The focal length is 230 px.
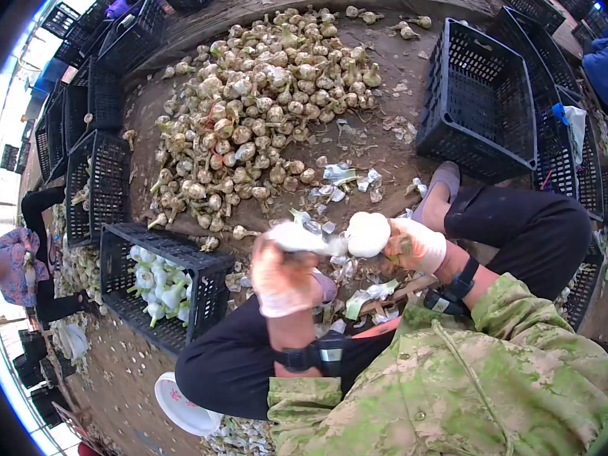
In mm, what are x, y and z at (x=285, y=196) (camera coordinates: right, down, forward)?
(-56, -94, 686)

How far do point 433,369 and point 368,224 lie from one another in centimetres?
19.9

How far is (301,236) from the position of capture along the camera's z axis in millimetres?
287

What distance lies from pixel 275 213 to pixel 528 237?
0.64 meters

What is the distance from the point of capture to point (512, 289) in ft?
0.73

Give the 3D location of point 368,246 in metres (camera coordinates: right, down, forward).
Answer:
(0.081, 0.024, 0.288)

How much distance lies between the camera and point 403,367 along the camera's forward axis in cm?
21.6

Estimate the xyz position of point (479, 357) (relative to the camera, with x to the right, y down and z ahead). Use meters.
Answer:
(0.176, 0.134, 0.159)

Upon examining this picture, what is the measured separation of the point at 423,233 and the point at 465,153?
14.90 inches

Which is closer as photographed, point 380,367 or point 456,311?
point 380,367

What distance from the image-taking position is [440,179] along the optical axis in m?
0.55

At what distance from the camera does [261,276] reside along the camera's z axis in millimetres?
288

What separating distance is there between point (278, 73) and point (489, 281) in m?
0.68

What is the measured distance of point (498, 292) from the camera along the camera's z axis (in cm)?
23.7

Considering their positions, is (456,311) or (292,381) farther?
(456,311)

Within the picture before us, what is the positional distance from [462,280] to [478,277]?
0.094 ft

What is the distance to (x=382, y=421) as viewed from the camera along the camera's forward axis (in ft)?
0.56

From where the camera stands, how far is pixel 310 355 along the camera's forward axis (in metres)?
0.28

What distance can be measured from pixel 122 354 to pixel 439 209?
158.4 cm

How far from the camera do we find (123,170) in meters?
0.78
